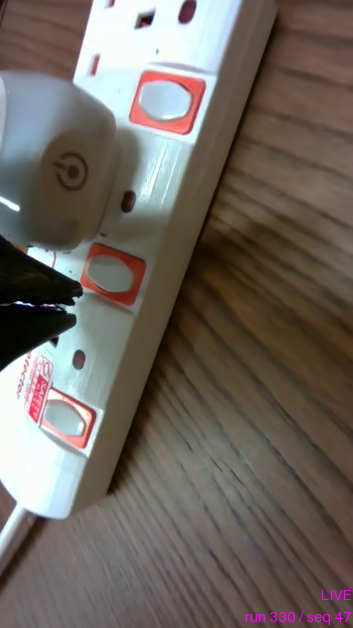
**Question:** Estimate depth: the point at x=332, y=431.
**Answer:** 3.2 in

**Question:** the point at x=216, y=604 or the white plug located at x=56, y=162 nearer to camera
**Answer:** the white plug located at x=56, y=162

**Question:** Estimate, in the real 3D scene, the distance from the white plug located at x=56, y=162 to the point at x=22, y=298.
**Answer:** 1.4 in

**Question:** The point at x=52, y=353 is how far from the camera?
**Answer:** 4.5 in

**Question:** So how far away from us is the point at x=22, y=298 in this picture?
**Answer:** 2.6 in

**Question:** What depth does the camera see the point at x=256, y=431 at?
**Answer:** 3.7 in

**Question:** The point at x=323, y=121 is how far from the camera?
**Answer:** 3.5 in

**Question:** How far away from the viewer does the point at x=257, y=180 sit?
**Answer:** 3.9 in

